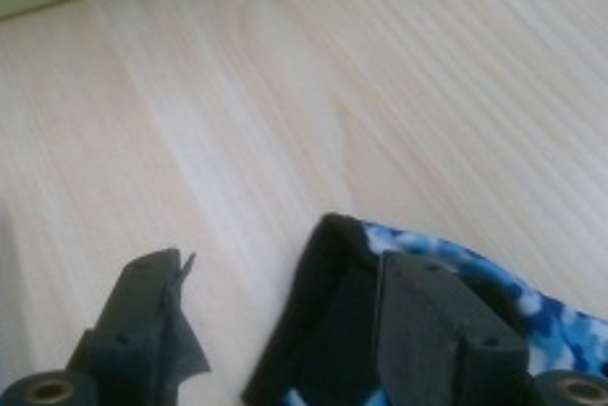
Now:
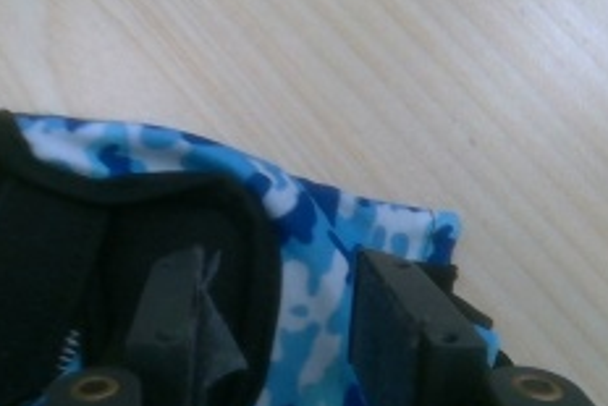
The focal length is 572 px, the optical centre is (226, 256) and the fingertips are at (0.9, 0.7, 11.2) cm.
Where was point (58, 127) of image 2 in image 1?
[385, 232]
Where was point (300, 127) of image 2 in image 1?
[527, 253]
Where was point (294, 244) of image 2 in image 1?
[537, 336]
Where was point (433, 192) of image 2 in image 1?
out of view
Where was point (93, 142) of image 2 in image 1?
[405, 246]
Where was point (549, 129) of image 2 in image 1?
out of view
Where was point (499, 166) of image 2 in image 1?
out of view
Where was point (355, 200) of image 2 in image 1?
[574, 312]
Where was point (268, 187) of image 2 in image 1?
[520, 293]
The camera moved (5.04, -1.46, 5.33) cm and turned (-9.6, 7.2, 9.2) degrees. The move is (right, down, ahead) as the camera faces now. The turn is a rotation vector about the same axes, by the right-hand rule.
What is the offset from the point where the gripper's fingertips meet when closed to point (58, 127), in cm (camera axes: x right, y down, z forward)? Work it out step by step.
Match in image 1: (385, 232)
Lens distortion: small
With the camera's turn undone = (385, 232) rotated by (9.6, -7.2, -9.2) degrees = (299, 117)
Parallax in x = 299 - 58 = 241 px
Pixels from centre = 299 - 226 = 73 px
Depth = (focal length * move right - pixels from centre * move ahead) / parallax = (572 * 5.04 - 73 * 5.33) / 241 = (2882.88 - 389.09) / 241 = 2493.79 / 241 = 10.3 cm
Right of the camera = (x - centre x) * depth / focal length = (58 - 226) * 10.3 / 572 = -3.0 cm
Down from the camera = (y - centre y) * depth / focal length = (127 - 256) * 10.3 / 572 = -2.3 cm
From the fingertips = (right, down, depth) - fingertips = (-3.0, -2.3, 10.3) - (0.9, 0.7, 11.2) = (-3.9, -3.0, -0.9) cm
Would the fingertips close on that exact spot? no
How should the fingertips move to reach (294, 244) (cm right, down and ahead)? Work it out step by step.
Match in image 1: (537, 336)
Lens distortion: small
With the camera's turn undone = (537, 336) rotated by (9.6, -7.2, -9.2) degrees = (450, 196)
Parallax in x = 450 - 294 = 156 px
Pixels from centre = 450 - 226 = 224 px
Depth = (focal length * move right - pixels from centre * move ahead) / parallax = (572 * 5.04 - 224 * 5.33) / 156 = (2882.88 - 1193.92) / 156 = 1688.96 / 156 = 10.8 cm
Right of the camera = (x - centre x) * depth / focal length = (294 - 226) * 10.8 / 572 = 1.3 cm
Down from the camera = (y - centre y) * depth / focal length = (244 - 256) * 10.8 / 572 = -0.2 cm
From the fingertips = (right, down, depth) - fingertips = (1.3, -0.2, 10.8) - (0.9, 0.7, 11.2) = (0.4, -0.9, -0.4) cm
Would the fingertips close on that exact spot? yes
